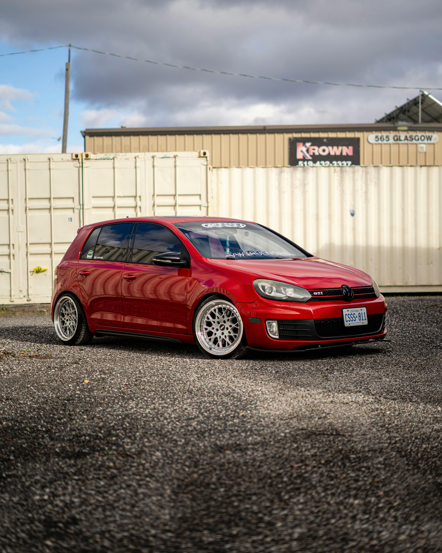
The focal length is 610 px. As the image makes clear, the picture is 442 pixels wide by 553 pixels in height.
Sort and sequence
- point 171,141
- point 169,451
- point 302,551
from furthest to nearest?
point 171,141, point 169,451, point 302,551

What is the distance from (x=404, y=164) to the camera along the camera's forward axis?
68.6 ft

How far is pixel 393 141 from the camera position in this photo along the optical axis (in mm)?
20406

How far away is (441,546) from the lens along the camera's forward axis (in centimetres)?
214

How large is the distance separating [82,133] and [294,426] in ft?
60.7

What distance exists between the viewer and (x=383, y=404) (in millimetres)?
4039

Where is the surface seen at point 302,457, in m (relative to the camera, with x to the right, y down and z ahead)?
(0.40, 0.88, 3.00)

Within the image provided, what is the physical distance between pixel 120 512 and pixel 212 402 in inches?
67.6

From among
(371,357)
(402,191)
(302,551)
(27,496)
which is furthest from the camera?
(402,191)

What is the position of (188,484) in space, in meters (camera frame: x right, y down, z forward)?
(-0.14, 0.91, 2.70)

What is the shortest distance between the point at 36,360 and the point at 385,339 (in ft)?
12.0

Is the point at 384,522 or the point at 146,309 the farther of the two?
the point at 146,309

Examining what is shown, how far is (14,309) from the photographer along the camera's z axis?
39.3 ft

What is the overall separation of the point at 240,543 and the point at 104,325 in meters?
4.98

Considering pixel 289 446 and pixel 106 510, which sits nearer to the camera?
pixel 106 510

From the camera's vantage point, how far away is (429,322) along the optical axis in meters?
8.52

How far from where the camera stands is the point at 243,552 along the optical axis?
6.95 ft

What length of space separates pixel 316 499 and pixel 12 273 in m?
10.4

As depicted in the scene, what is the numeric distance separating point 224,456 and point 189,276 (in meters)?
3.28

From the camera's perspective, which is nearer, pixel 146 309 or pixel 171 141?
pixel 146 309

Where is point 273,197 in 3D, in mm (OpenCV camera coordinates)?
(1087, -1620, 12664)

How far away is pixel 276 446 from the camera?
3.18m

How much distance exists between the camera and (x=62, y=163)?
11875mm
